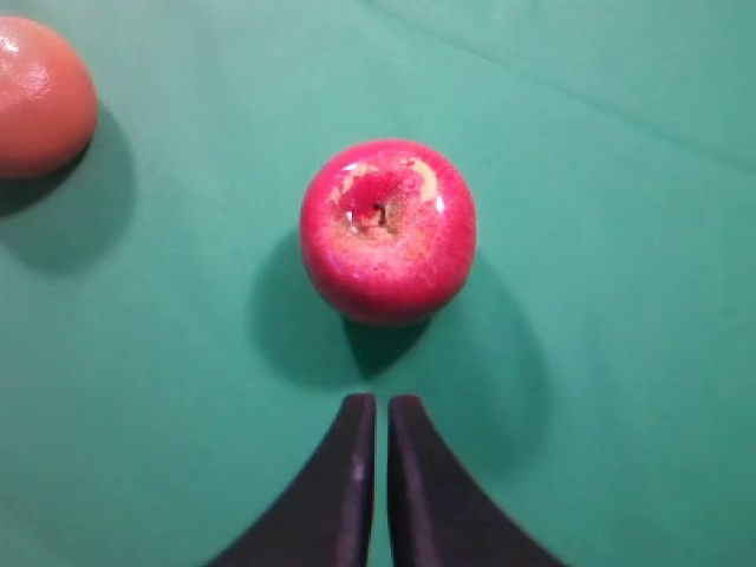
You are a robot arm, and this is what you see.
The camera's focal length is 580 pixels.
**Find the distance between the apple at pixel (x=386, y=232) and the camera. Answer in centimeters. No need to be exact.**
23 centimeters

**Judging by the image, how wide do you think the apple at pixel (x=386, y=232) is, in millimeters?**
69 millimeters

